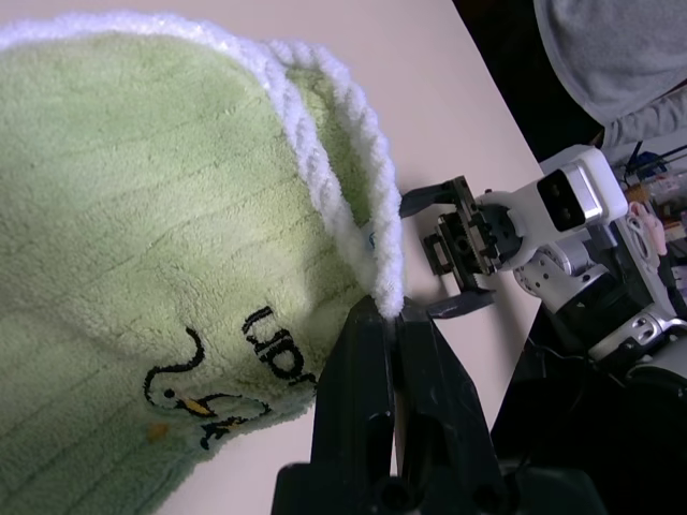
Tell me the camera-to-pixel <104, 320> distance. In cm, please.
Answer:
14.4
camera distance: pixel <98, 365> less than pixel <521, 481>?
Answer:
No
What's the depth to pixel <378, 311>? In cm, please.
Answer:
15.2
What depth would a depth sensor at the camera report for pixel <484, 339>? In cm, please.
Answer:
38.8
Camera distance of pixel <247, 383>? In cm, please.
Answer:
16.1
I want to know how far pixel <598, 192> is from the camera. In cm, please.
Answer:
26.5
